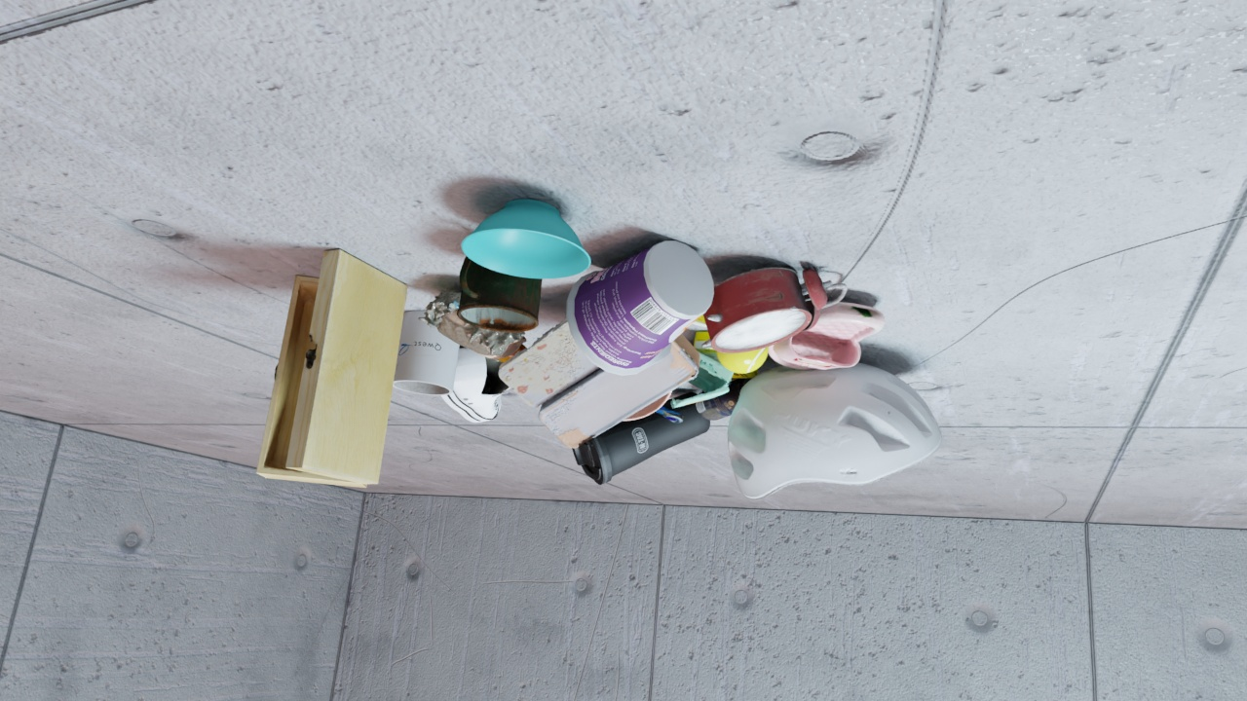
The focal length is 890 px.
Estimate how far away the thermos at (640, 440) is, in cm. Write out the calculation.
Edge pixels: (581, 468), (697, 408)
Actual span across the view: about 21.5 cm
Apparent span = sqrt((697 - 581)^2 + (468 - 408)^2) = 131 px
Distance = focal length * actual span / apparent span = 890 * 21.5 / 131 = 146.1 cm
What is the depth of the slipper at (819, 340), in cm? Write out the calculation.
Edge pixels: (791, 368), (874, 308)
Actual span across the view: about 12.4 cm
Apparent span = sqrt((874 - 791)^2 + (368 - 308)^2) = 102 px
Distance = focal length * actual span / apparent span = 890 * 12.4 / 102 = 108.2 cm
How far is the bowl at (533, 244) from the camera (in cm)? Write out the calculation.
Edge pixels: (462, 251), (586, 251)
Actual span across the view: about 11.8 cm
Apparent span = 586 - 462 = 124 px
Distance = focal length * actual span / apparent span = 890 * 11.8 / 124 = 84.7 cm
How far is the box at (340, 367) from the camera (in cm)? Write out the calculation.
Edge pixels: (354, 256), (316, 483)
Actual span across the view: about 27.2 cm
Apparent span = sqrt((354 - 316)^2 + (483 - 256)^2) = 230 px
Distance = focal length * actual span / apparent span = 890 * 27.2 / 230 = 105.3 cm
